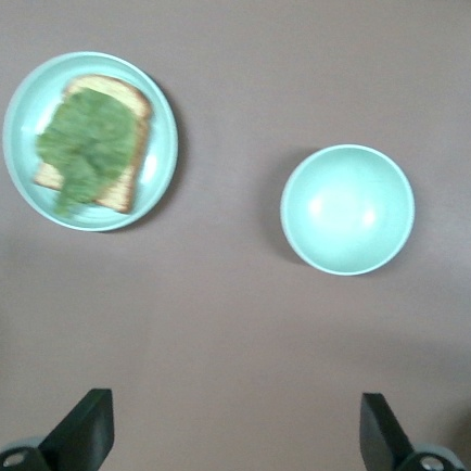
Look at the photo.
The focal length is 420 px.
Question: Work out how far the gripper fingertips are from the green plate near (157, 100). Report lengths in cm. No need to be exact. Tell me briefly.
Answer: The gap is 41 cm.

